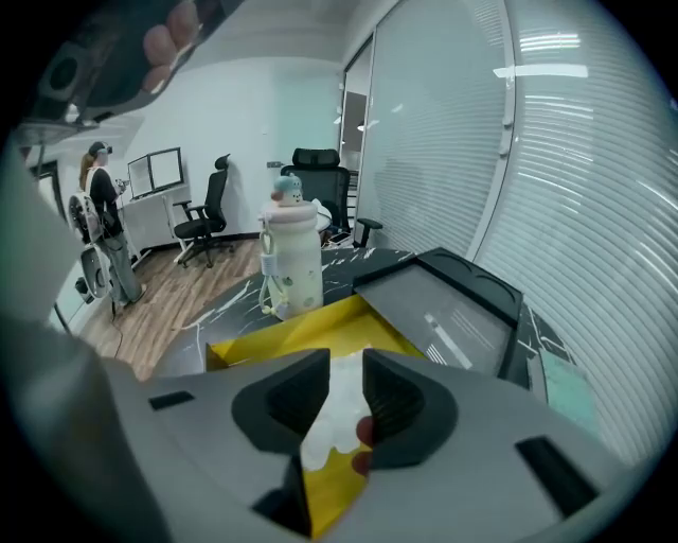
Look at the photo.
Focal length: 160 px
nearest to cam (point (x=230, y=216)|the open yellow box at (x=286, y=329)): the open yellow box at (x=286, y=329)
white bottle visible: true
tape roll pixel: tape roll not visible
